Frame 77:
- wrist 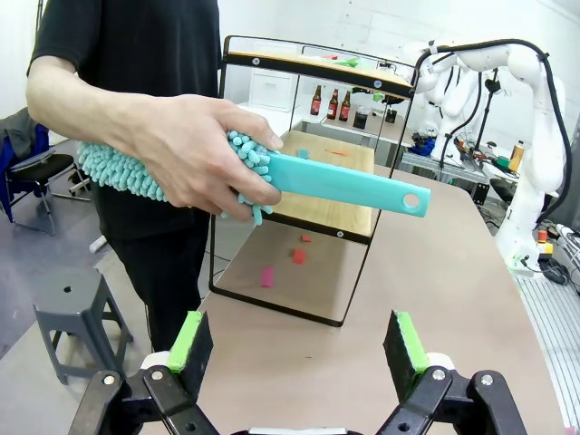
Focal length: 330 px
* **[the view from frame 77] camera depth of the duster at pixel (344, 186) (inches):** 10
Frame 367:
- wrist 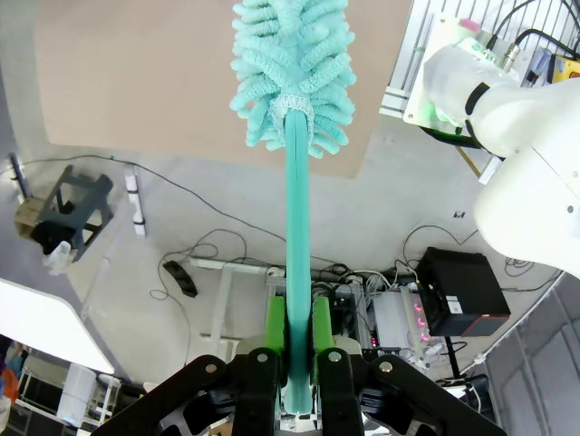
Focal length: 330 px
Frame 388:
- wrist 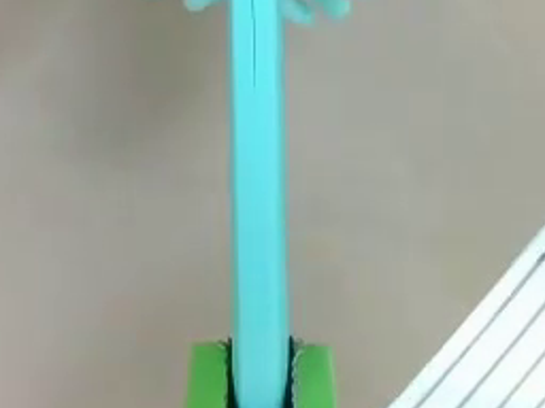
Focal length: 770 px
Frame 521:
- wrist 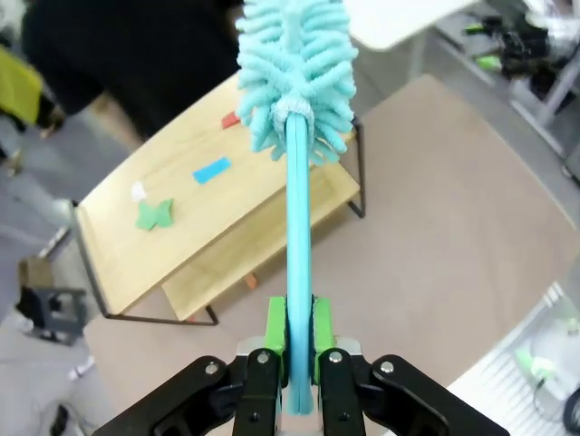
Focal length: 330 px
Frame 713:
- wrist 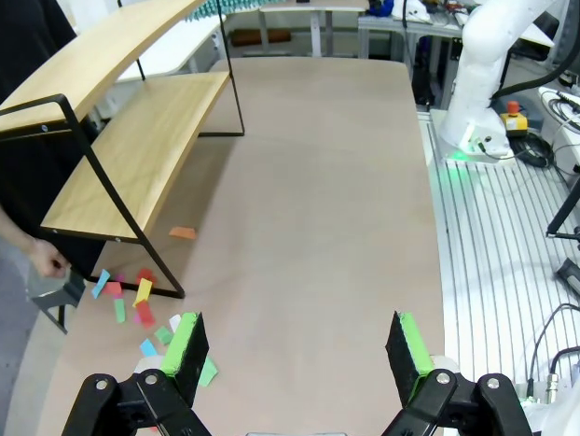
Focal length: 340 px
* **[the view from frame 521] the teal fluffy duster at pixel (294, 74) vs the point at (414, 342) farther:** point at (414, 342)
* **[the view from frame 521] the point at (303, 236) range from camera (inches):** 5
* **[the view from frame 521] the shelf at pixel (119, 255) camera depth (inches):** 16
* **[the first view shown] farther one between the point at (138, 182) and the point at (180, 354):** point at (138, 182)
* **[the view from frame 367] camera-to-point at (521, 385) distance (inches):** 93
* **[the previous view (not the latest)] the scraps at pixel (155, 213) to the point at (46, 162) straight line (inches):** 112
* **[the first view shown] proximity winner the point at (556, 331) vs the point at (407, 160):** point at (556, 331)
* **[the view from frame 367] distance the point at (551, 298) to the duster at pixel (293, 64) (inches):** 127
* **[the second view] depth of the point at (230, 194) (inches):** 65
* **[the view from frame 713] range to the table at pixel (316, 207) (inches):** 23
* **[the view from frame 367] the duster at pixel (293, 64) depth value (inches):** 6
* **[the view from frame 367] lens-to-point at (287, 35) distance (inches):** 5
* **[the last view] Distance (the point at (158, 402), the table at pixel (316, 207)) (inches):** 21
